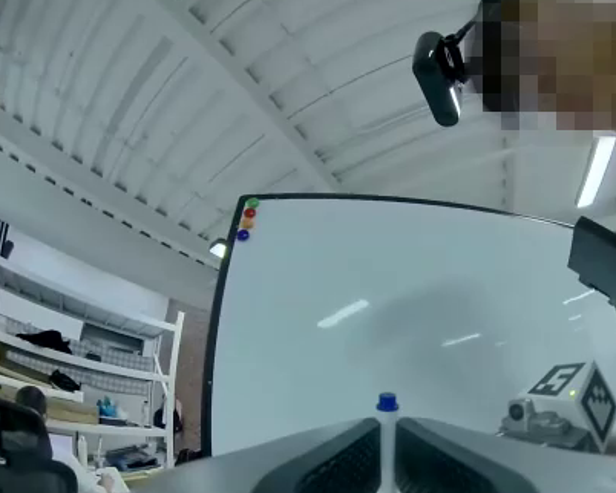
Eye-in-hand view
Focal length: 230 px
### Depth to point 291,349, please.
a) 0.20 m b) 0.37 m
b

### Say the depth of point 360,120.
a) 5.77 m b) 0.76 m c) 2.93 m d) 1.49 m
d

### Find the real distance, not the image one, between point 180,377 and point 291,349.
a) 3.01 m b) 5.18 m
b

### What's the range from the camera to point 180,377?
a) 4.17 m b) 2.56 m
a

### How much more depth does point 324,175 have than point 342,313?
a) 3.31 m b) 1.32 m c) 2.09 m
b

### Straight-line distance, point 360,120 to point 324,175?
a) 0.11 m b) 0.22 m c) 0.46 m d) 0.05 m
c

